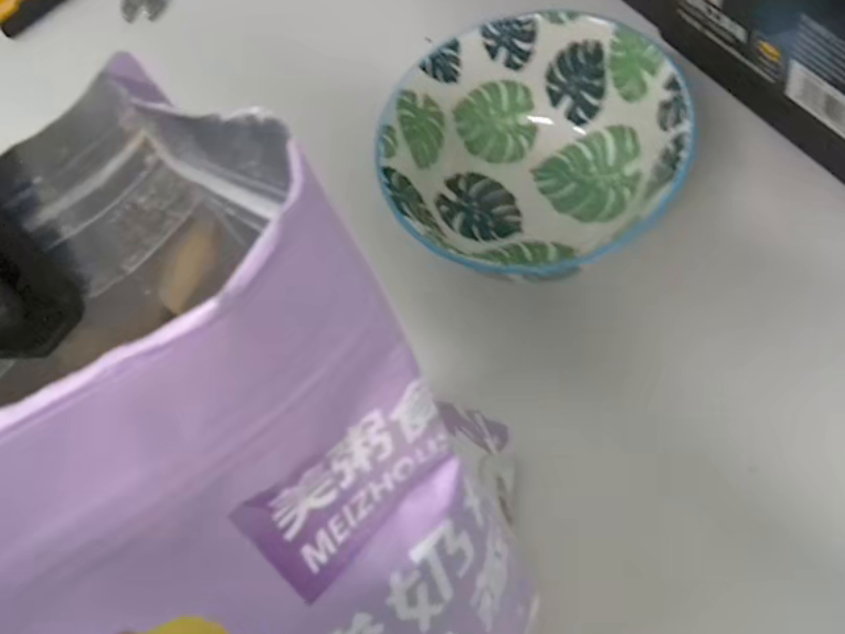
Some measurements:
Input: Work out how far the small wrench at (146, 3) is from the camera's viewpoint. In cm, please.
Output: 54 centimeters.
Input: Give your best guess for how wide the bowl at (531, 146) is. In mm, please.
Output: 123 millimeters.
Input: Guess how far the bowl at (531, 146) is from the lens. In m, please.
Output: 0.40 meters.
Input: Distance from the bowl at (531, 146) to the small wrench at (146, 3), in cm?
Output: 27 centimeters.
